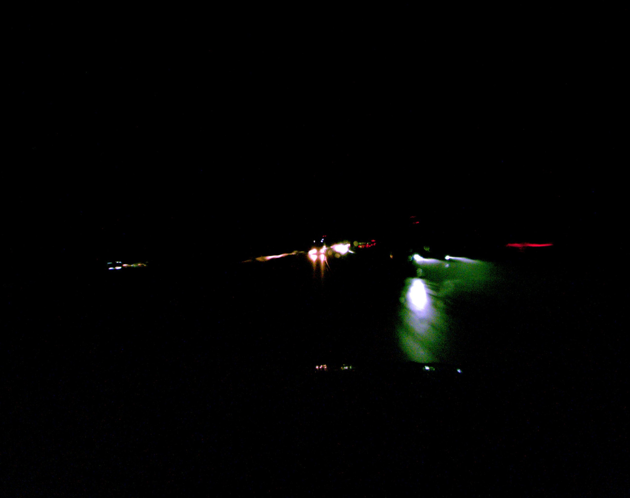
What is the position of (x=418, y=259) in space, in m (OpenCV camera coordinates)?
(6.80, 0.55, 14.77)

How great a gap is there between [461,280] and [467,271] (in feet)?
16.7

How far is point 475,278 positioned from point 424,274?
248cm

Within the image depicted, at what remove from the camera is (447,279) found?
11.0 m

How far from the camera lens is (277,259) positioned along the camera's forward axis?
34.9 meters

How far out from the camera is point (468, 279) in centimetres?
1077

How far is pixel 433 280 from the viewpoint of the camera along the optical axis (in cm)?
1076

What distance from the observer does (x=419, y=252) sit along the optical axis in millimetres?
15504

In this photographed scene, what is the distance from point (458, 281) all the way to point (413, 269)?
452 centimetres

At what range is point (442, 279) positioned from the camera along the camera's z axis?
10.9m

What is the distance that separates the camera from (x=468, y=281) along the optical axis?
10.1 meters

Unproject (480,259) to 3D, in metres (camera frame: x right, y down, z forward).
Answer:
(9.89, 0.46, 13.28)

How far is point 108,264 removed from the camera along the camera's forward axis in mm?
24591

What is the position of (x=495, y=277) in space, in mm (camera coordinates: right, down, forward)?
(8981, 1323, 11106)

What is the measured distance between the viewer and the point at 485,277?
11344mm
